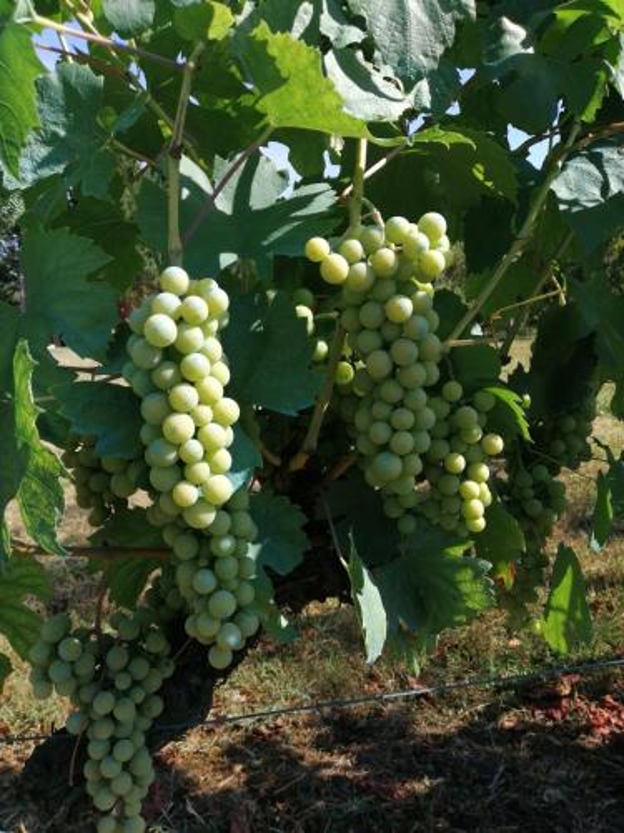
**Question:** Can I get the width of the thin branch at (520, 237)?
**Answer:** 0.007 metres

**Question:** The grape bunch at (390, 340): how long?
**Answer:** 0.161 metres

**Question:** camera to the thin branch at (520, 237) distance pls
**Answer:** 0.805 metres

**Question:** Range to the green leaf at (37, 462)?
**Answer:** 0.640 metres

